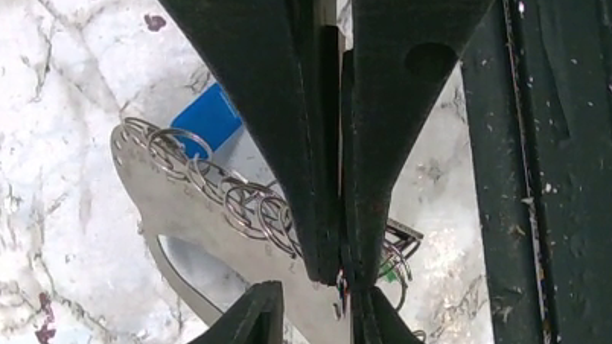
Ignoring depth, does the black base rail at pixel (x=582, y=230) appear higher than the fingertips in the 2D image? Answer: yes
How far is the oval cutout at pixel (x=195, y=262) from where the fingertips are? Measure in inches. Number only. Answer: 5.6
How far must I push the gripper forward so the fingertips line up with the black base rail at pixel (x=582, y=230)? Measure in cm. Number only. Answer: 10.4
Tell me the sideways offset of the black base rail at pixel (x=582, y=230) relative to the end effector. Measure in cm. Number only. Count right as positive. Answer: 12.5
